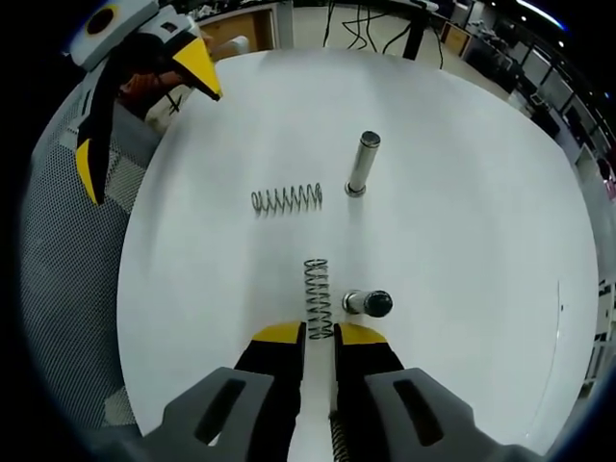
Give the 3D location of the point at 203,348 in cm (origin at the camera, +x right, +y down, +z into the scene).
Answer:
(-8.4, 8.5, 11.8)

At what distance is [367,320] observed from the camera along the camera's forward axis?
127mm

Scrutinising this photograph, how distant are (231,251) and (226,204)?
0.041 meters

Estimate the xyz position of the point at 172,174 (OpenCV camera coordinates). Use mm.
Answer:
(-149, -63, 168)

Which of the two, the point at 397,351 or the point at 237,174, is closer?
the point at 397,351

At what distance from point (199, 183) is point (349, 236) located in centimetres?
14.2

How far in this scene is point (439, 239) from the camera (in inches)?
5.71

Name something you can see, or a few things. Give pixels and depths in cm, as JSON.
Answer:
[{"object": "held spring", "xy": [318, 294], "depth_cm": 13.3}]

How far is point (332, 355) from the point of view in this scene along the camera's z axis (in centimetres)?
11.9

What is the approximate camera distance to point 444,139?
0.601 ft

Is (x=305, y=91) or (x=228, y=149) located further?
(x=305, y=91)

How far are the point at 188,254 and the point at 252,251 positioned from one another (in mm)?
57

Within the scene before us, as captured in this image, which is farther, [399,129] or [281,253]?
[399,129]

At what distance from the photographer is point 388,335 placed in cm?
12.3

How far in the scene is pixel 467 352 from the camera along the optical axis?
4.46 inches

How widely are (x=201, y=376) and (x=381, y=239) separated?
176mm

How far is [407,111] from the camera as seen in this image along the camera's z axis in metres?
0.196

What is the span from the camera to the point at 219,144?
0.178 metres
